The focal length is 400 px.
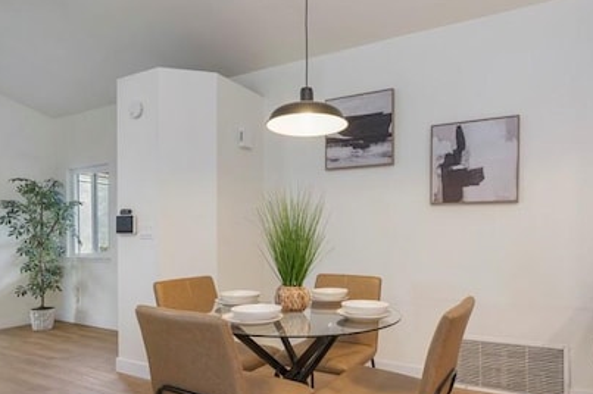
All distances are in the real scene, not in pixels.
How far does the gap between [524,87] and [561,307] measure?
1.55 m

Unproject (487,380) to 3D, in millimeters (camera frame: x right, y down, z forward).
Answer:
(1386, 1336, 2804)

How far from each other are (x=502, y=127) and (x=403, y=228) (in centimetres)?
101

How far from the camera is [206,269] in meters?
3.34

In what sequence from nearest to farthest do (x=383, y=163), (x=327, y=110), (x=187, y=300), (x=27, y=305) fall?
(x=327, y=110)
(x=187, y=300)
(x=383, y=163)
(x=27, y=305)

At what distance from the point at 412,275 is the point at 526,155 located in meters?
1.18

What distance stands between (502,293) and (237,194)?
2.27 metres

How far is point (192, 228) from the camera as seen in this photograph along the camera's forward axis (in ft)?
11.1

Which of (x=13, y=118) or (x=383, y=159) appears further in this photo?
(x=13, y=118)

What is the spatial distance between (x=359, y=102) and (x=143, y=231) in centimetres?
213

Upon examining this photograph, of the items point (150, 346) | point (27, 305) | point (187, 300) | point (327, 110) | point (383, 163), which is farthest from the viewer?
point (27, 305)

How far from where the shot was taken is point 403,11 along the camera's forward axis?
3107 mm

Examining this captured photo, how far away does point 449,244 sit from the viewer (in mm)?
3051

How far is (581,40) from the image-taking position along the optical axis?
9.10 ft

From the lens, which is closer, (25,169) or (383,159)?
(383,159)

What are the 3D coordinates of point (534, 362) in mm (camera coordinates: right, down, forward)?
(1652, 1156, 2697)

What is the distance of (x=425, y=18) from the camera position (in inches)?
124

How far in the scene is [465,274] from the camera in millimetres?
2987

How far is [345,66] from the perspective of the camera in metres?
3.60

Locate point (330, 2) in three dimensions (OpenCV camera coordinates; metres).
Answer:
(0.25, -1.41, 3.09)

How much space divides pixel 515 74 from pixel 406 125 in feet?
2.65

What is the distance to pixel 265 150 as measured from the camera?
3.96 metres

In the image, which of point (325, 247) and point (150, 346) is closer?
point (150, 346)
